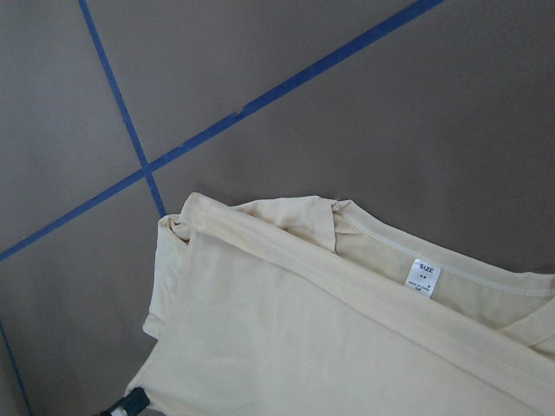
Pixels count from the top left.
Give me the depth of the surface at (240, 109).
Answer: around 363 mm
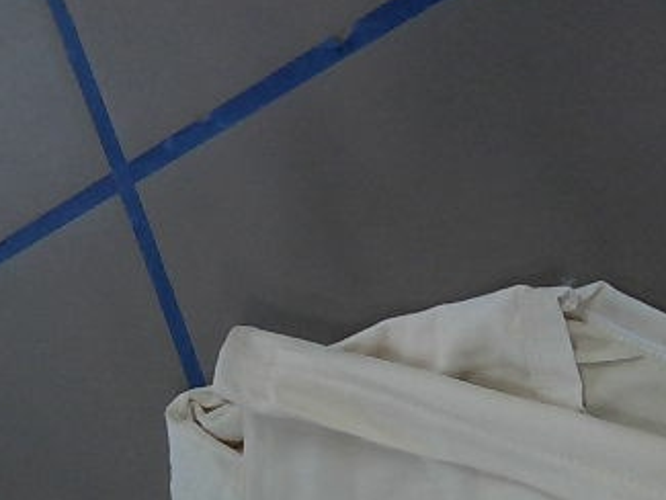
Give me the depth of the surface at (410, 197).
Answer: around 356 mm
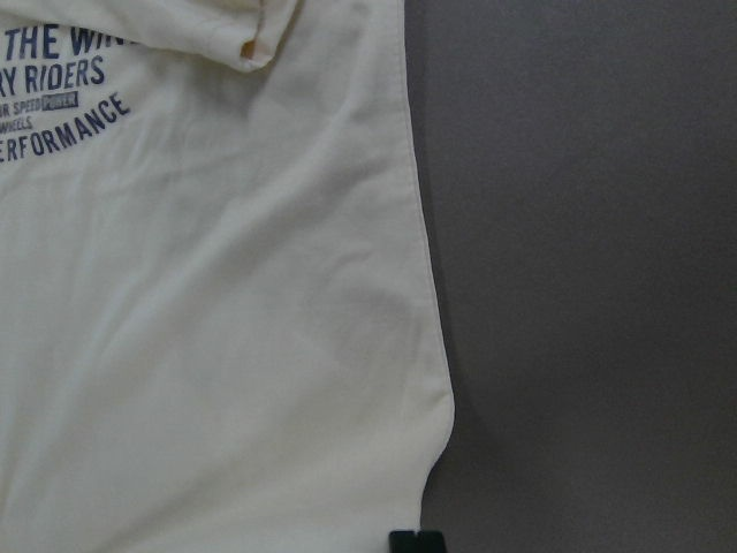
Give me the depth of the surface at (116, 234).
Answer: around 235 mm
